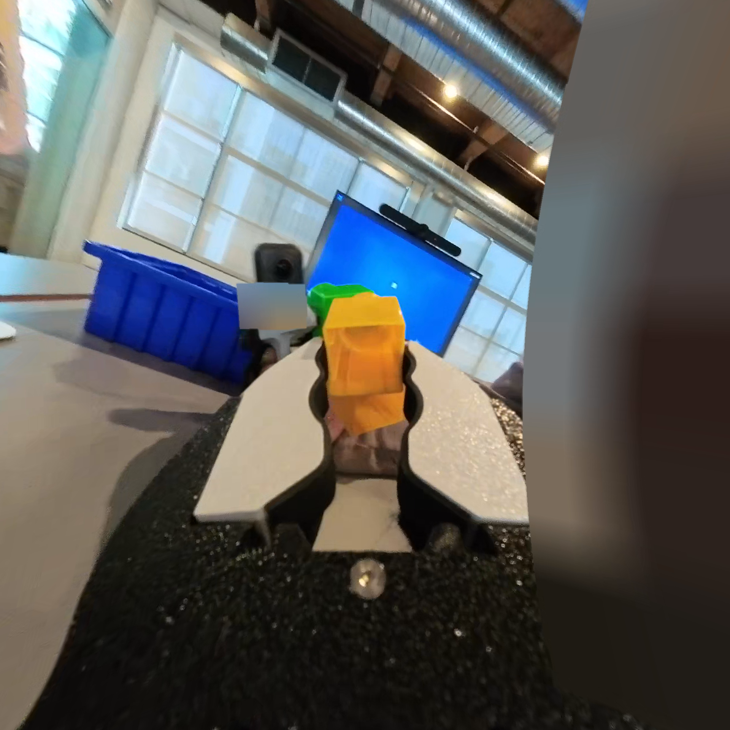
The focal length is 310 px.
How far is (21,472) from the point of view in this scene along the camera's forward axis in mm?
160

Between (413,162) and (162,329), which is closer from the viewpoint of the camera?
(162,329)

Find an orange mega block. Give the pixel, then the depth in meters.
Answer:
[365, 355], 0.122 meters

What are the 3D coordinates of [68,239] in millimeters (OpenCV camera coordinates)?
(-3131, -1322, 3231)

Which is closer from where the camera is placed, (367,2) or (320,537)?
(320,537)

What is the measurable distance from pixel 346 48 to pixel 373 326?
4.184 meters

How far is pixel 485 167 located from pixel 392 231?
1.952m

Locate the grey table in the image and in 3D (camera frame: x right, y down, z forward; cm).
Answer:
(79, 414), at (-20.6, 3.6, 22.0)

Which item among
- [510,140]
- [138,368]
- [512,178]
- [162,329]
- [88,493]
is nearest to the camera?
[88,493]

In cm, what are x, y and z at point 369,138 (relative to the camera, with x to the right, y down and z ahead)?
(5.1, -243.3, 328.5)

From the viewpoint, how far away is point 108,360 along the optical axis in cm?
31.8

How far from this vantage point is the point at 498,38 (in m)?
1.912

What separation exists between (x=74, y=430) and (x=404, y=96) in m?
4.406

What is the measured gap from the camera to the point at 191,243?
377.4 cm

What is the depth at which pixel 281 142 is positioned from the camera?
3754mm

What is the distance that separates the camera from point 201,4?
293.7 cm

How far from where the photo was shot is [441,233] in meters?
4.225

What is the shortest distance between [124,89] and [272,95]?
1.501m

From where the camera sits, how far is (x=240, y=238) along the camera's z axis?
3.891 metres
